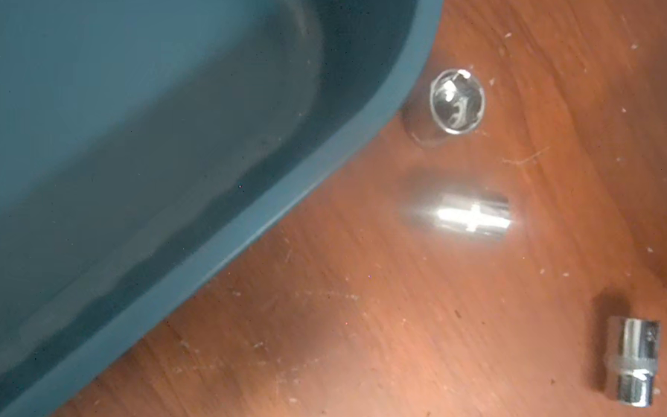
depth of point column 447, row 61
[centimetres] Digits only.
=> 18.1
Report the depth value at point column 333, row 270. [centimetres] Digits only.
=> 16.7
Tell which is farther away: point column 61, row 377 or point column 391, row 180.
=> point column 391, row 180
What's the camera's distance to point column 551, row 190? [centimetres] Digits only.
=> 18.6
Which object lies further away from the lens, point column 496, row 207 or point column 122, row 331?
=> point column 496, row 207
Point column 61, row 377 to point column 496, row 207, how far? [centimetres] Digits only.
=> 13.6
